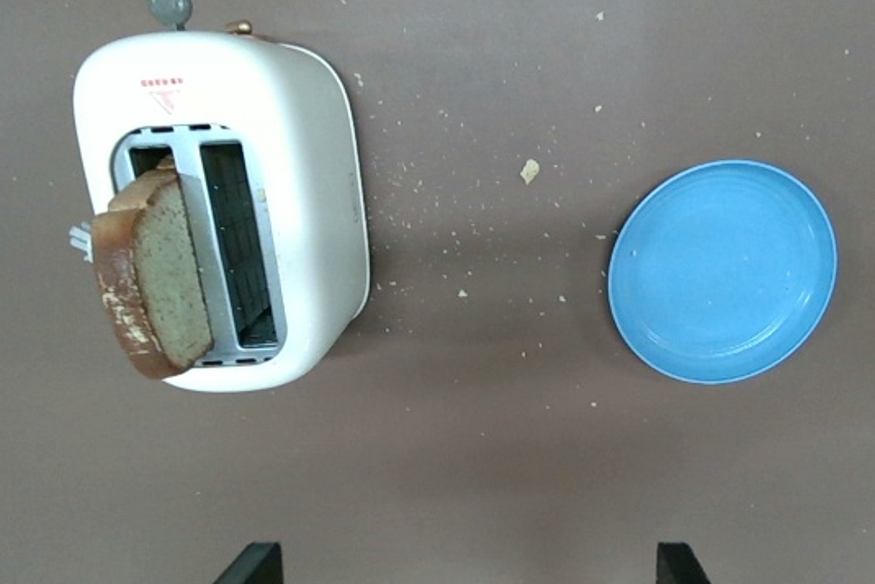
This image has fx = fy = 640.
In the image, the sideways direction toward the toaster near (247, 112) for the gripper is left.
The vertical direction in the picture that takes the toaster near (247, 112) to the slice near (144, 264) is down.
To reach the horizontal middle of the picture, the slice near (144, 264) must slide right.
